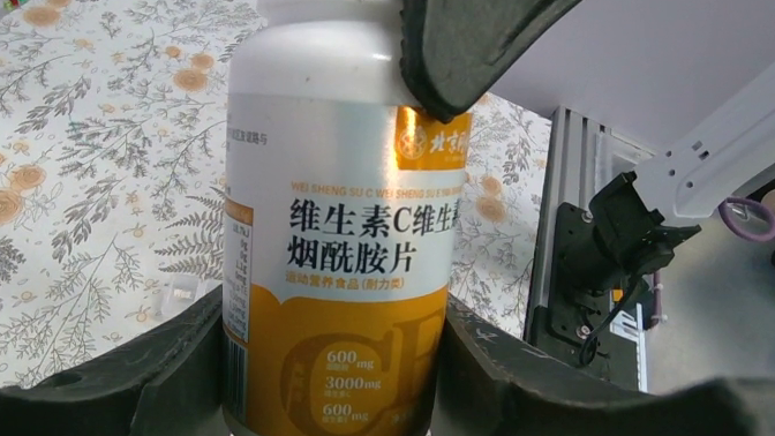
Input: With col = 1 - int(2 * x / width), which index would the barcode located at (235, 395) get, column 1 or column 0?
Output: column 1
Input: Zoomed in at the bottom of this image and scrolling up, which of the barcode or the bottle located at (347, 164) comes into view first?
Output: the barcode
